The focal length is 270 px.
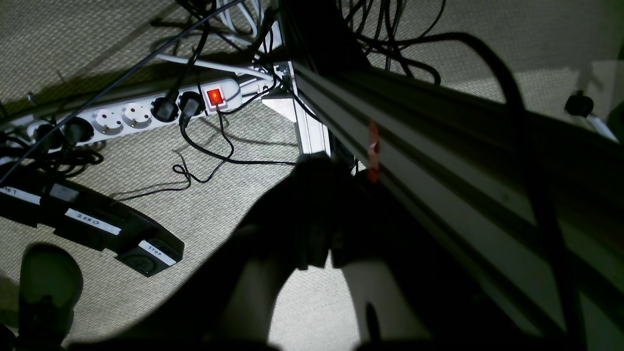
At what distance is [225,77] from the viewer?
501mm
